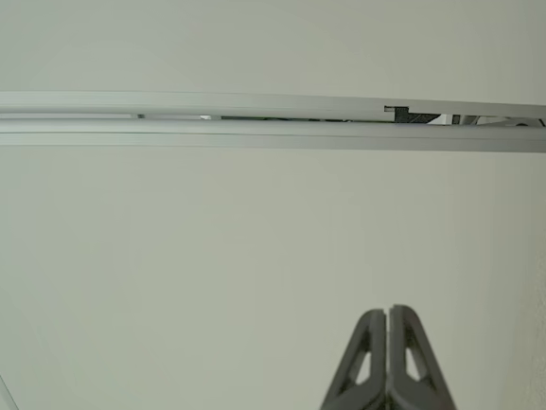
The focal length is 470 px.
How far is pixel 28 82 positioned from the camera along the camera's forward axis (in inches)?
31.37

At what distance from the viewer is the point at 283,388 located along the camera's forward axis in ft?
2.916

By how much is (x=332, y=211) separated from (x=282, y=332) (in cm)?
25.4

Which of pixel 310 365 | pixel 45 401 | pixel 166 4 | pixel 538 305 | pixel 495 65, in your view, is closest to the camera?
pixel 538 305

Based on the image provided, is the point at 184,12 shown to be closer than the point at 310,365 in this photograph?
Yes

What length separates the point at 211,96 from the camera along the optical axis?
741mm

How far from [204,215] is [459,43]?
1.511 feet

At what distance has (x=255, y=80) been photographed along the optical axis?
28.26 inches

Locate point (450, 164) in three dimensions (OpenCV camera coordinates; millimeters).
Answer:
(263, -65, 682)

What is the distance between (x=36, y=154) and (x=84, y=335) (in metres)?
0.332

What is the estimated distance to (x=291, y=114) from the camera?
72.0 centimetres

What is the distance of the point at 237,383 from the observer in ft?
2.972

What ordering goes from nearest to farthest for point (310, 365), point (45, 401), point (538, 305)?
point (538, 305) < point (310, 365) < point (45, 401)

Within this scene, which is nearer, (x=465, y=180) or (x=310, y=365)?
(x=465, y=180)

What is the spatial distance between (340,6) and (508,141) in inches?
11.77

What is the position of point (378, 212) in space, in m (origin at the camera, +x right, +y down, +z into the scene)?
(0.163, 0.009, 0.732)

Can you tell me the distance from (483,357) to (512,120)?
1.381 feet

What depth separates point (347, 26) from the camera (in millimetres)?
661

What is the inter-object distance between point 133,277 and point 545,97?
722mm

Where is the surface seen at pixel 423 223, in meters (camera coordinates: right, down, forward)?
(0.235, 0.026, 0.718)

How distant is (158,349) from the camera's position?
914 millimetres

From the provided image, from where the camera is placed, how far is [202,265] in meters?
0.833

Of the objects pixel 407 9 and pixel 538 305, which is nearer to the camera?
pixel 538 305
